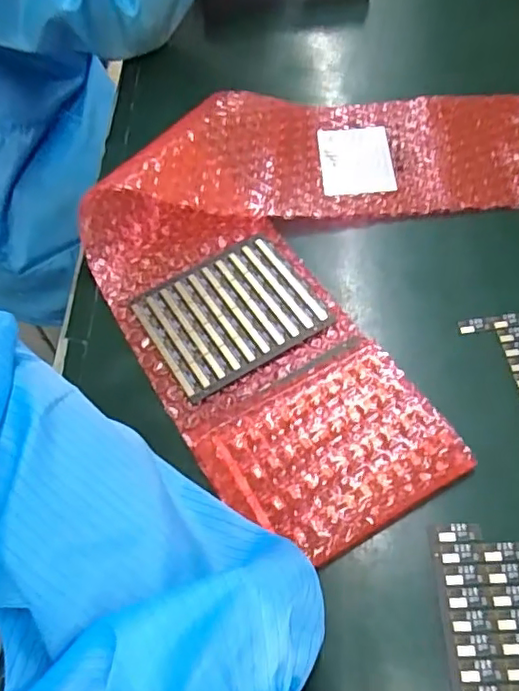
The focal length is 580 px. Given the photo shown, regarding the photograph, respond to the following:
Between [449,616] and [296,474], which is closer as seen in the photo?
[449,616]

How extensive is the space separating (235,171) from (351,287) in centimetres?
11.8

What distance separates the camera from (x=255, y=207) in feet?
1.283

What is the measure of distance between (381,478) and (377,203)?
0.196 m

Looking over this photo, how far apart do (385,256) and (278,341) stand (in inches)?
3.70

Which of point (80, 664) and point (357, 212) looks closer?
point (80, 664)

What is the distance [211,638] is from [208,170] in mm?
295

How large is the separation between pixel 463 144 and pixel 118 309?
0.265 m

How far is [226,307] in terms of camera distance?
1.179 feet

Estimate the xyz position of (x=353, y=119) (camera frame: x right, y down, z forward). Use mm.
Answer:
(72, -165, 444)

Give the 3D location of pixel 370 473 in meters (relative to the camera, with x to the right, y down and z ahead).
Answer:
(0.056, 0.066, 0.282)

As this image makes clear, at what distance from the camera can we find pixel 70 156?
0.675 m

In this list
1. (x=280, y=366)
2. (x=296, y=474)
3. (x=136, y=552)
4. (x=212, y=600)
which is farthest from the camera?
(x=280, y=366)

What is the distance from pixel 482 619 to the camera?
0.811ft

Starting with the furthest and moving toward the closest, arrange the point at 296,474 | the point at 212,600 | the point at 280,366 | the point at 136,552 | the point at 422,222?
the point at 422,222 → the point at 280,366 → the point at 296,474 → the point at 136,552 → the point at 212,600

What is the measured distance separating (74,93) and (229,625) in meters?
0.655

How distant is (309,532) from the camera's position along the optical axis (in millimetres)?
272

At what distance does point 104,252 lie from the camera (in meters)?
0.388

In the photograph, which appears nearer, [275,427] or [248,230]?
[275,427]

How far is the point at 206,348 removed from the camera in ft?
1.132

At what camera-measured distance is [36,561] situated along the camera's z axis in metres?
0.224

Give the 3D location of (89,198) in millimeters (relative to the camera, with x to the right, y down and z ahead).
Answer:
(-106, -90, 378)

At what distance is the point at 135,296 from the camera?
0.373m
